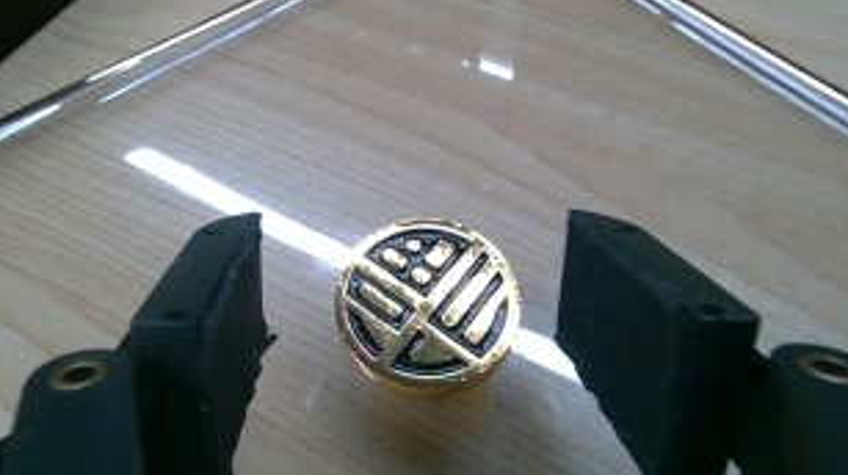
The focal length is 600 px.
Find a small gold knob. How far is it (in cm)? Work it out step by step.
Pixel: (429, 288)
Edges: (346, 266), (509, 348)
Apparent size = √((509 - 346)² + (348 - 266)²) = 182 px
Real size ≈ 3.3 cm
Distance from the camera = focal length · real size / apparent size = 600 · 3.3 / 182 = 10.9 cm
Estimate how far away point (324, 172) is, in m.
0.161
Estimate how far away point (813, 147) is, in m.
0.151
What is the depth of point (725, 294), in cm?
7.2
